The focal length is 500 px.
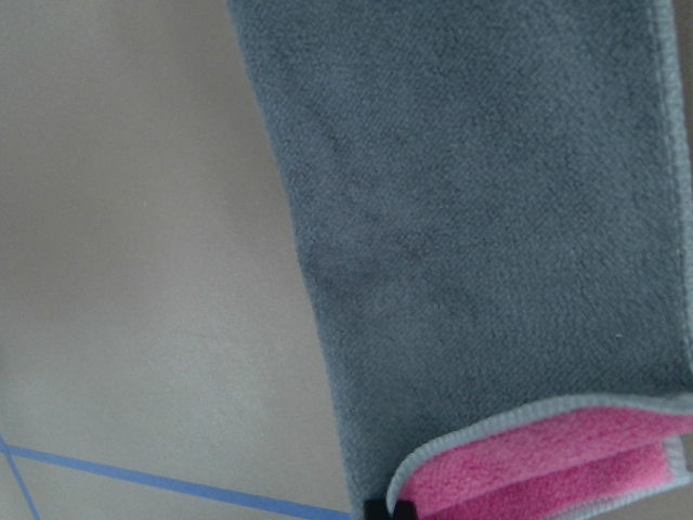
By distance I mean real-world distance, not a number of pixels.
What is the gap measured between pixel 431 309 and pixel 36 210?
9.53 inches

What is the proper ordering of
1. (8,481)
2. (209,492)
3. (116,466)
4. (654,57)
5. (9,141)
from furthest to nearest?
(8,481), (116,466), (209,492), (9,141), (654,57)

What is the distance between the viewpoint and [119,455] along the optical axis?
0.35 m

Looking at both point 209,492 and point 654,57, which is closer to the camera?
point 654,57

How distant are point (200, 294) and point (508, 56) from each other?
17.8 cm

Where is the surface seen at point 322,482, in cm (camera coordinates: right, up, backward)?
(-1.3, -11.8, -26.3)

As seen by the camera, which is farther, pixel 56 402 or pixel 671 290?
pixel 56 402

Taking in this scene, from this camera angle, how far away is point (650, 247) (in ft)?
0.52

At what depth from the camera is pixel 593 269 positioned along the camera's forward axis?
0.17m

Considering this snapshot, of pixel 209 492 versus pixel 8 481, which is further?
pixel 8 481

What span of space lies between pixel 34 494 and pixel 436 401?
1.350 feet

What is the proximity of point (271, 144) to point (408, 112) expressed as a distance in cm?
5.6

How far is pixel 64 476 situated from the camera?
0.39 meters

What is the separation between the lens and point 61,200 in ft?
0.92

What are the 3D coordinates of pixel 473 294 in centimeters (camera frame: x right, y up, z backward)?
(4.7, -1.3, -18.4)

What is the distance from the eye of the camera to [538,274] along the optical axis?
17.3cm

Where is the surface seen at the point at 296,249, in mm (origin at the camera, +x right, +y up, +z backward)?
(-21, 4, -203)

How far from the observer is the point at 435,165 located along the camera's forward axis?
6.91 inches

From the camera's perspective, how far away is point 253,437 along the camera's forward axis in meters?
0.28

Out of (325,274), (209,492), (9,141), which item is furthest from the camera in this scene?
(209,492)

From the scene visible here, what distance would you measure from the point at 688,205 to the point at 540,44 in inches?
2.64

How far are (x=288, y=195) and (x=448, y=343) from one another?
0.09 metres

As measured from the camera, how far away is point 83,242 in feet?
0.93
